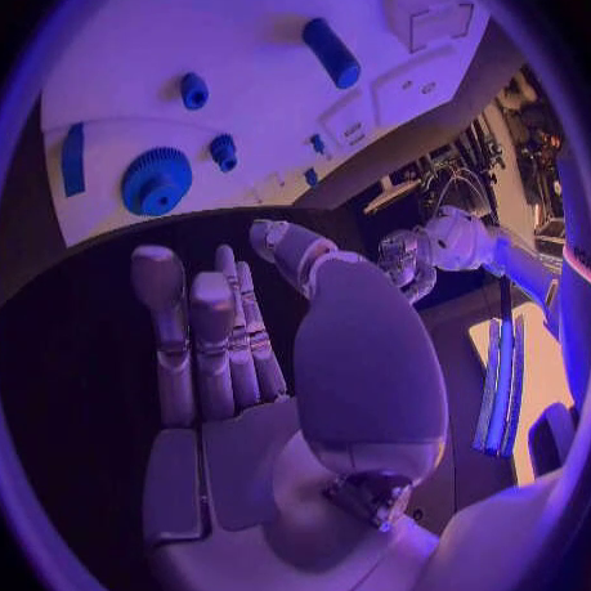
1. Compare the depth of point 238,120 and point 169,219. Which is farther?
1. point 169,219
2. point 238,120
1.
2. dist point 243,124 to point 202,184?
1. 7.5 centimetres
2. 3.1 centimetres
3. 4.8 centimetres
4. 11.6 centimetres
1.
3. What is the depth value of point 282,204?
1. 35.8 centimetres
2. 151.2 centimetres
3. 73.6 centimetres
1.
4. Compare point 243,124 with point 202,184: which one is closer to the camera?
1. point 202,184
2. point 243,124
2.
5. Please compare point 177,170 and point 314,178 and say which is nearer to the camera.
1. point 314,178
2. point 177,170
2.
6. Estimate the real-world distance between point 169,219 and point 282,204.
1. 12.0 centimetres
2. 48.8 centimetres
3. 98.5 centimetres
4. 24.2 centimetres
4.
